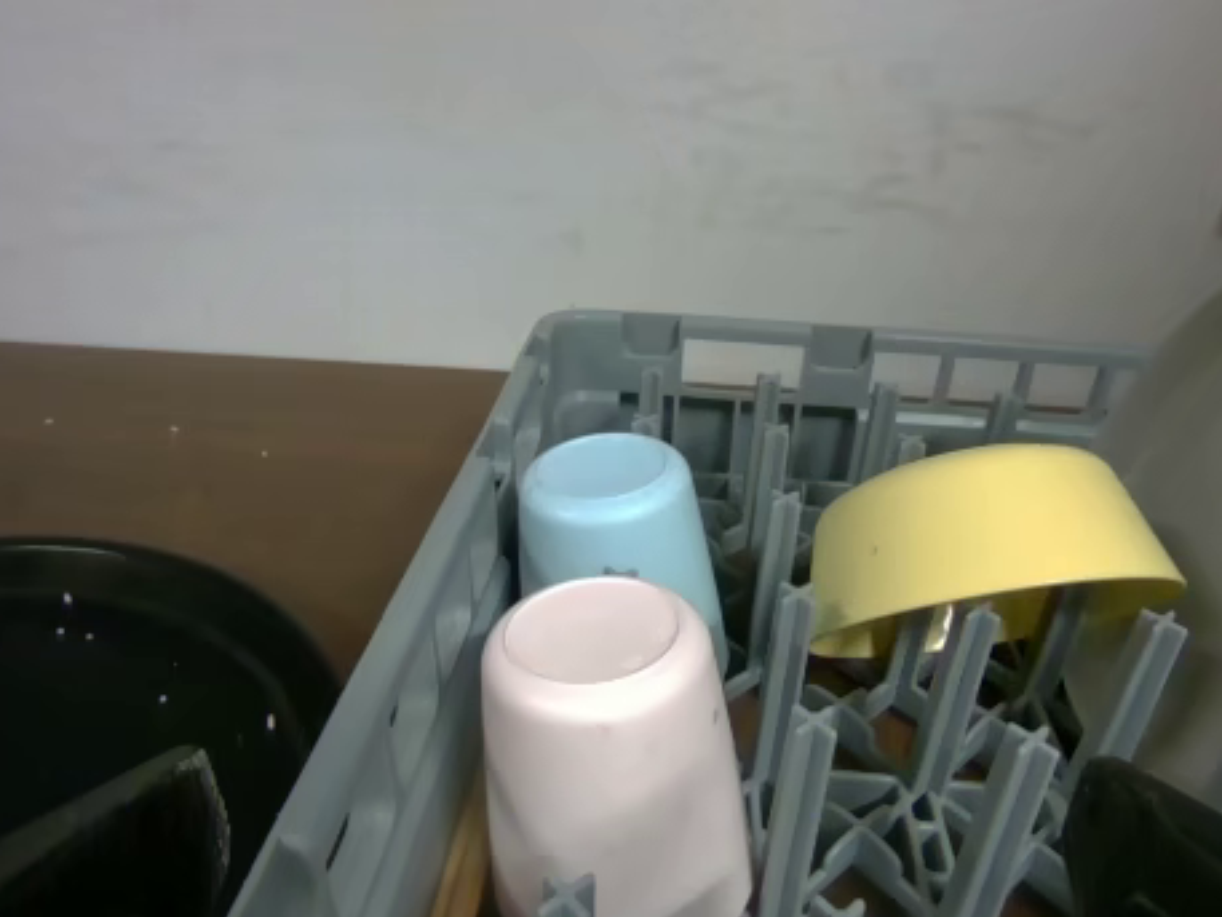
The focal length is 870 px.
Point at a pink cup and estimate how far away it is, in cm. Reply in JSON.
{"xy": [616, 749], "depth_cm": 19.2}
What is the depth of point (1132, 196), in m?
0.55
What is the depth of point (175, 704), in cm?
32.4
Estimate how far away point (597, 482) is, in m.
0.29
